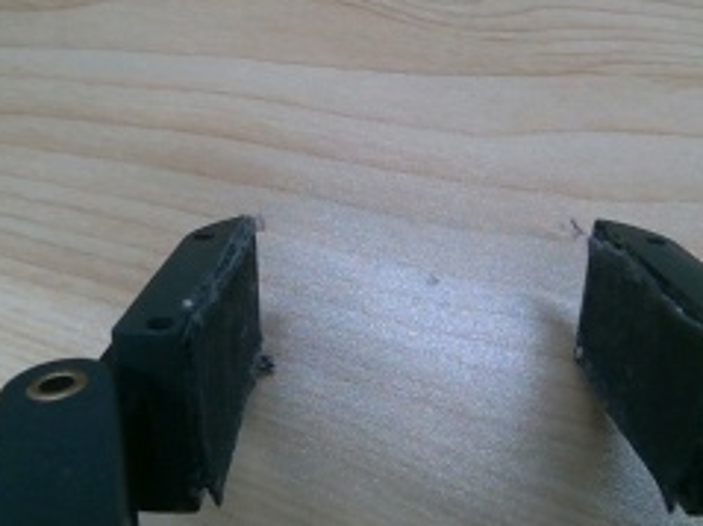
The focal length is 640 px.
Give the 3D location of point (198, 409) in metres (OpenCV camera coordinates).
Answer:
(-0.016, 0.015, 0.068)

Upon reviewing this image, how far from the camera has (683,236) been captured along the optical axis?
118 millimetres

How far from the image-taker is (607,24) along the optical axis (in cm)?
14.4

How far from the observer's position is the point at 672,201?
4.78 inches

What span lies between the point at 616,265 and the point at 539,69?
0.07 meters

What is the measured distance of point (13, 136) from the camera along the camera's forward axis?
0.429ft

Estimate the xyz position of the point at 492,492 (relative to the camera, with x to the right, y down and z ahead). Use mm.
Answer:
(22, 35, 97)

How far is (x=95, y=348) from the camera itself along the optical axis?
0.11 metres

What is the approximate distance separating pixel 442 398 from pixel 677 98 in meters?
0.09

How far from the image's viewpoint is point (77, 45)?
0.14m

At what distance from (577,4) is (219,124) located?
0.290 feet

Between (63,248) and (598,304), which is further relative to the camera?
(63,248)

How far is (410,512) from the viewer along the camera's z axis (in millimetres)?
96

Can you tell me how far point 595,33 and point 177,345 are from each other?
0.403ft

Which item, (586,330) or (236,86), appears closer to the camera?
(586,330)

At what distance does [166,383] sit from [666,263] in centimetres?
6.1

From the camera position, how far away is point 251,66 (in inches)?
5.47

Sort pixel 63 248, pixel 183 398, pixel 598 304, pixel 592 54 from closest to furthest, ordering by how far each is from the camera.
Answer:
pixel 183 398
pixel 598 304
pixel 63 248
pixel 592 54

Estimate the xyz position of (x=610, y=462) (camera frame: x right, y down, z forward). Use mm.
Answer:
(40, 31, 99)

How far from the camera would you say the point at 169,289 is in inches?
2.89

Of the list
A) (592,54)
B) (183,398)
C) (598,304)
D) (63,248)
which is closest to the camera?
(183,398)

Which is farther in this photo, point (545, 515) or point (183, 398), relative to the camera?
point (545, 515)

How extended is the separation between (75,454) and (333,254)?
0.07m
